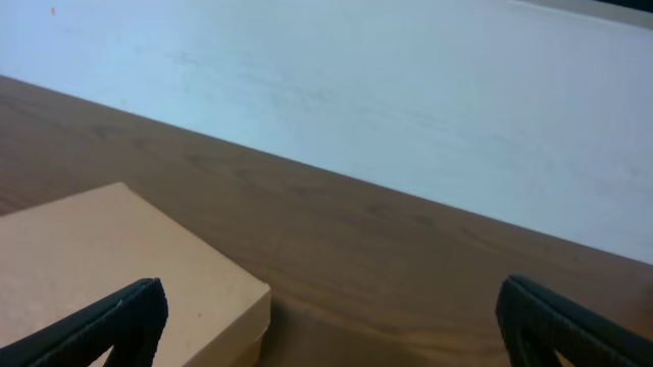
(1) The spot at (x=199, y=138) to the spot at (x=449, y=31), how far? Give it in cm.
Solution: about 48.7 cm
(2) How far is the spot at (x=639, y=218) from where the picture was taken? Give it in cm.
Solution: about 56.4 cm
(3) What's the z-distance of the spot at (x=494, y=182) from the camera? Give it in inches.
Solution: about 23.0 in
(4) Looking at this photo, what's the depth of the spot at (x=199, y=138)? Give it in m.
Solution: about 0.660 m
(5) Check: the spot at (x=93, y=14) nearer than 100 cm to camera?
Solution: yes
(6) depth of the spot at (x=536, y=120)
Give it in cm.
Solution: about 52.5 cm
